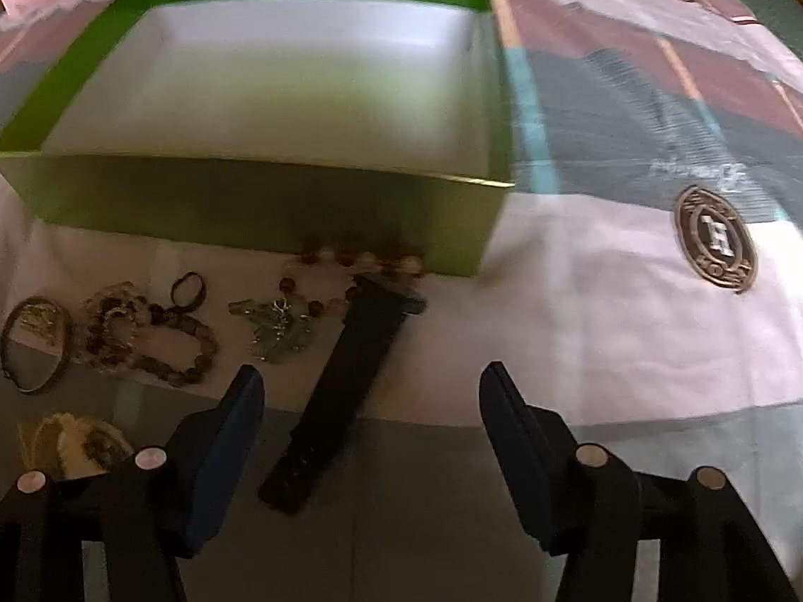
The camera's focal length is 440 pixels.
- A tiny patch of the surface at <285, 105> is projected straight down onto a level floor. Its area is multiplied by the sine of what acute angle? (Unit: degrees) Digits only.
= 90
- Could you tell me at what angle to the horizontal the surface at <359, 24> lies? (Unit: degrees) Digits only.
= 79
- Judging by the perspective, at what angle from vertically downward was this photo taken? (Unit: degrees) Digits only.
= 23
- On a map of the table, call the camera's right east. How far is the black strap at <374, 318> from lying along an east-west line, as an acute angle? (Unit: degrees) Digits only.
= 61
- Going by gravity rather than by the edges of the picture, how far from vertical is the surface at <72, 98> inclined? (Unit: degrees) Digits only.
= 2
